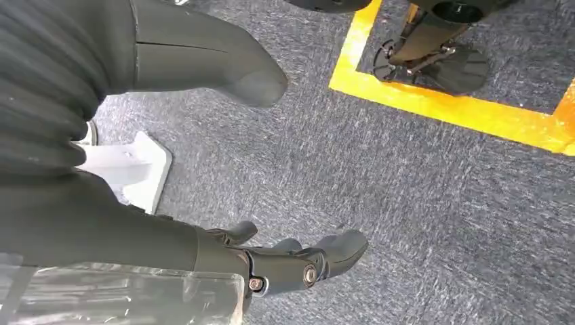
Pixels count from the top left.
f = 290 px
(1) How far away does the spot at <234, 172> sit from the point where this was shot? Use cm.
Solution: 97.3 cm
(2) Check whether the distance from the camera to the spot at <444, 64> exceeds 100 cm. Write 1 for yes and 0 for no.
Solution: 0
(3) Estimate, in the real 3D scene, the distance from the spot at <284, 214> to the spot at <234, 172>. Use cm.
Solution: 23.6 cm
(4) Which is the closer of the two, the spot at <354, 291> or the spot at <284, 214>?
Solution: the spot at <354, 291>
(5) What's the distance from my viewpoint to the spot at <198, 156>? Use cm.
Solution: 109.0 cm
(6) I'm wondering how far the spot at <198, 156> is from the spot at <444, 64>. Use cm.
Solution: 83.6 cm
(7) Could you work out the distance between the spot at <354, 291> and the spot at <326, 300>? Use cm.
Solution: 8.9 cm
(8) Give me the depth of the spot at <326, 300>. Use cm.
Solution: 76.1 cm
